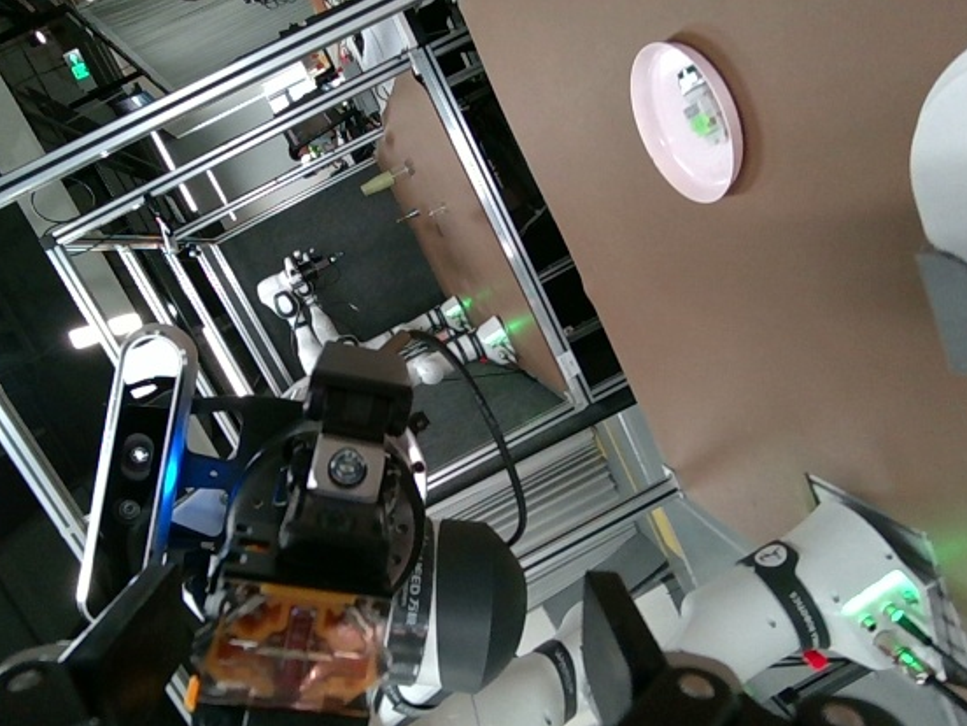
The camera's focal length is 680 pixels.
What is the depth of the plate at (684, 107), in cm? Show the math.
Physical size ≈ 18.5 cm
Edge pixels: (650, 44), (724, 193)
Size in the image = √((724 − 650)² + (193 − 44)²) = 166 px
Distance from the camera = focal length × physical size ÷ size in the image = 680 × 18.5 ÷ 166 = 75.8 cm
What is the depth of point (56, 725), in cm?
9.2
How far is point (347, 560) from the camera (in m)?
0.23
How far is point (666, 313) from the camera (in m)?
1.10
